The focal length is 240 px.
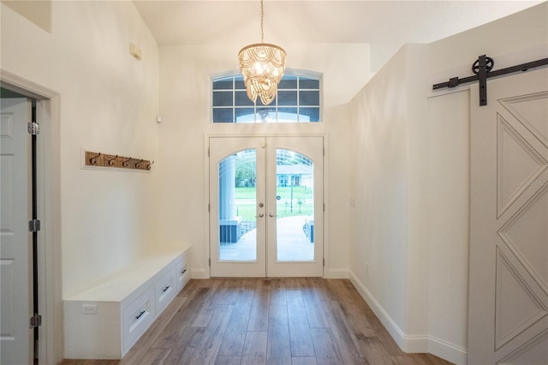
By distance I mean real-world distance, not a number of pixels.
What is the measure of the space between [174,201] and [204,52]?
235 centimetres

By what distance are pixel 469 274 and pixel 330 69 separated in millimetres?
3125

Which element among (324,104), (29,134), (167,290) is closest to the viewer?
(29,134)

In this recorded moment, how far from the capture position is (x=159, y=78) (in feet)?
12.4

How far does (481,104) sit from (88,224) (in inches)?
137

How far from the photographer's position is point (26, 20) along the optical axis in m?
1.73

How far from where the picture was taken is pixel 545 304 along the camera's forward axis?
160cm

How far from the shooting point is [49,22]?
191cm

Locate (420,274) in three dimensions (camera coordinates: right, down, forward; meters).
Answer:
(1.28, 0.80, 2.11)

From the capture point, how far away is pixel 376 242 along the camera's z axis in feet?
9.11

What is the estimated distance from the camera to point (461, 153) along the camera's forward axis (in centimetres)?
196

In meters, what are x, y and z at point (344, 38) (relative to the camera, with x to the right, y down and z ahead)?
(1.05, -2.13, 3.59)

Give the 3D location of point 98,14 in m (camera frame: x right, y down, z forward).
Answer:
(-1.77, -1.69, 2.45)

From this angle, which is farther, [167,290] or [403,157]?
[167,290]

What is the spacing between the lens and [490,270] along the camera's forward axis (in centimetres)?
179

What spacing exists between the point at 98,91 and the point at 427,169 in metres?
3.23

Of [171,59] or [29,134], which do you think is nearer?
[29,134]

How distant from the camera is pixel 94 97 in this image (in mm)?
2402

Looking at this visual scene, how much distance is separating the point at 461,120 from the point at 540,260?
1.11 m

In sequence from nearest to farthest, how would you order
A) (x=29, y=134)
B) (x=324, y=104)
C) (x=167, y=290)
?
(x=29, y=134) → (x=167, y=290) → (x=324, y=104)

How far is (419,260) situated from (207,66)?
375 cm

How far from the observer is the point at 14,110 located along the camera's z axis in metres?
1.88
